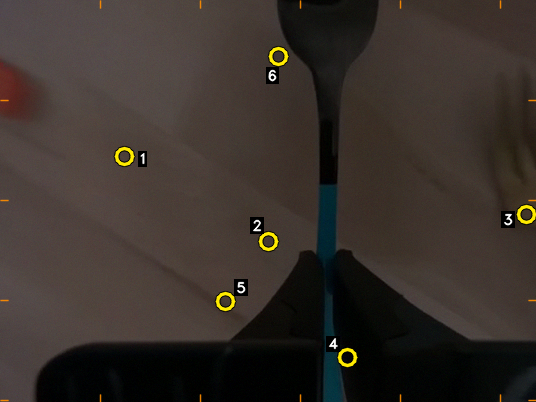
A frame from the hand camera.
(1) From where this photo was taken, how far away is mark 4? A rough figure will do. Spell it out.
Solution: three inches
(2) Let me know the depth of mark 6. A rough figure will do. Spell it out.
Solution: five inches
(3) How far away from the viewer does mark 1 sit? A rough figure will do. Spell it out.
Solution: five inches
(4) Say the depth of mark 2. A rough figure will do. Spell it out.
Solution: five inches
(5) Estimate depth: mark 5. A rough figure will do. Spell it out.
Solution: six inches
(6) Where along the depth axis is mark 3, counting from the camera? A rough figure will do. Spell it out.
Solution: four inches
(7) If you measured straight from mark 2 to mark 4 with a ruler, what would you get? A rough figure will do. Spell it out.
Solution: two inches
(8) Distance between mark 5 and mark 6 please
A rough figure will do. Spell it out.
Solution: four inches
